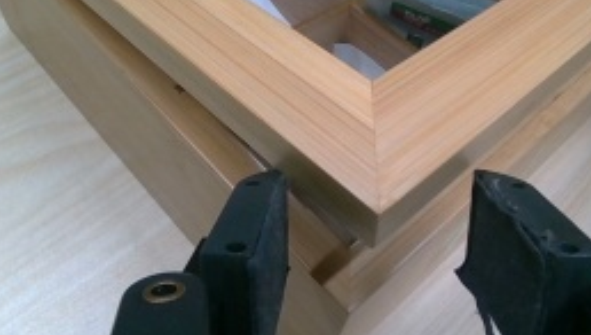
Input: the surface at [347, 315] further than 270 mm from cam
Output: nope
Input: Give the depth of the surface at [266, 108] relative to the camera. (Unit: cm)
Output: 9.5 cm
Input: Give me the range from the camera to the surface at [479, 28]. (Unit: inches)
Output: 4.2 in
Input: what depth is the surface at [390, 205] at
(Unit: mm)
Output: 82 mm
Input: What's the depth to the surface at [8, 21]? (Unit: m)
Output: 0.255 m
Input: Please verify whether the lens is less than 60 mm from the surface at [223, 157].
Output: nope
